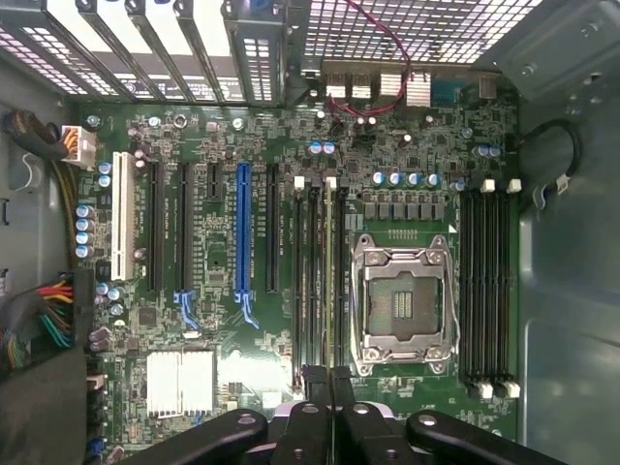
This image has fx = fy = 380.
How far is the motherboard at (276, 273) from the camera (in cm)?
27.8
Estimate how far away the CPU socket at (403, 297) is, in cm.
27.8
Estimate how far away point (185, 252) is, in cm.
26.5
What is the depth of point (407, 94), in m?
0.256
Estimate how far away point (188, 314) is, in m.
0.265
